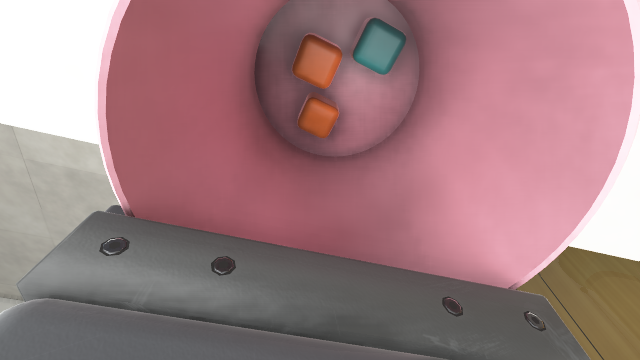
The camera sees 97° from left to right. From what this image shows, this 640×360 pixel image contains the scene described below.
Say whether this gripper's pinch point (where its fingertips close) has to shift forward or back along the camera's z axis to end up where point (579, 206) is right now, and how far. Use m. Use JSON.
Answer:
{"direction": "back", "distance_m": 0.085}

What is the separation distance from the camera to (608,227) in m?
0.578

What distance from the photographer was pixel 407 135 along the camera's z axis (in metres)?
0.166

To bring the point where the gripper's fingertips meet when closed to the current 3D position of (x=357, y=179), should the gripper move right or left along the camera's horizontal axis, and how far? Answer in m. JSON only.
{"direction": "right", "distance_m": 0.021}

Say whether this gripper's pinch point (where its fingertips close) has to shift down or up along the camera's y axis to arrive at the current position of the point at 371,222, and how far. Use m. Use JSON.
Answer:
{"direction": "down", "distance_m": 0.029}

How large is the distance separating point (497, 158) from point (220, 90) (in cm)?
10.6

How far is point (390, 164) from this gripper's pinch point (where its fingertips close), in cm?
4.0

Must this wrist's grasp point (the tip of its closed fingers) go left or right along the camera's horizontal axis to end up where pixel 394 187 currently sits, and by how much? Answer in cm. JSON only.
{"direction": "right", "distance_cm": 3.7}

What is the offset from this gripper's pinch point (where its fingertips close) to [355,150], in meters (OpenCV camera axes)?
(0.023, -0.010, 0.037)

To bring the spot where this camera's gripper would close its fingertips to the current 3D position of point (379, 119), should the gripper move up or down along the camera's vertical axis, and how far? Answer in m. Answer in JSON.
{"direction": "up", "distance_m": 0.028}

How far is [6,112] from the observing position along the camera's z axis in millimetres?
470

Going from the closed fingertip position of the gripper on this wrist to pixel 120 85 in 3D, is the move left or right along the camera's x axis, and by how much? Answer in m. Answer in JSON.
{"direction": "left", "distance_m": 0.040}

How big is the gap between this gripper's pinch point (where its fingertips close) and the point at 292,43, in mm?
68

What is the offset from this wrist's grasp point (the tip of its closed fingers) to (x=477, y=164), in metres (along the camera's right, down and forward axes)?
(0.057, 0.004, -0.046)

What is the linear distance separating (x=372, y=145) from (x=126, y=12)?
15.6 cm

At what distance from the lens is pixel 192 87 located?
9.0 centimetres

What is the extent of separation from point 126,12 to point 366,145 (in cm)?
15.4

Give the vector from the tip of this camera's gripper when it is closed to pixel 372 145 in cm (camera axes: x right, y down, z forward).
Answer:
(3.4, -1.3, 3.6)

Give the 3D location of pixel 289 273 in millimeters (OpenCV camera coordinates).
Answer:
(-6, 20, 60)

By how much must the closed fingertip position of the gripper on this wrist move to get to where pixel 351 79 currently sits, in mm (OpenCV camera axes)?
(18, -49, 15)
